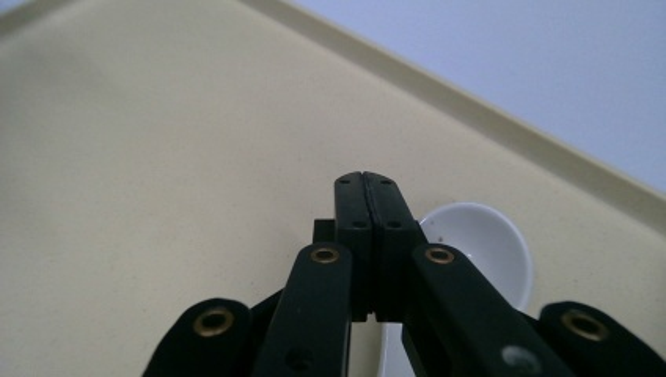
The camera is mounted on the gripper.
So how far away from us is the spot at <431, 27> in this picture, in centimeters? 20.5 cm.
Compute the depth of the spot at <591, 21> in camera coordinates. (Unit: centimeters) 20.4 cm.
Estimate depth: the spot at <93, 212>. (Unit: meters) 0.151 m.
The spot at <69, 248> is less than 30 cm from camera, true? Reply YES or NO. YES.
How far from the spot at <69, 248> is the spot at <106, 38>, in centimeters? 13.6 cm.
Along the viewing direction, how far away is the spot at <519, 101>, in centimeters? 17.7 cm.
